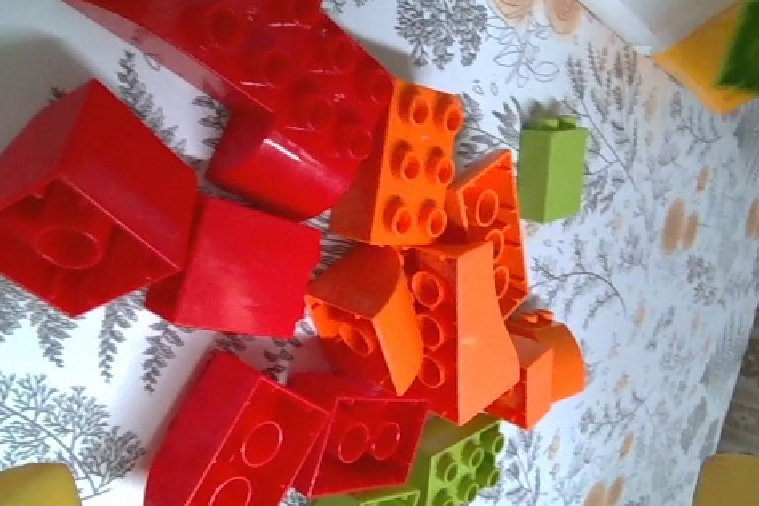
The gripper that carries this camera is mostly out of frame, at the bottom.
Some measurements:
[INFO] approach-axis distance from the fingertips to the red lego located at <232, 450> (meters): 0.053
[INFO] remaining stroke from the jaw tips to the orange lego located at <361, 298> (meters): 0.088
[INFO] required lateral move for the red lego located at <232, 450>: left
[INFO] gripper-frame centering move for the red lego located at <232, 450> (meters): 0.039 to the left / 0.043 down
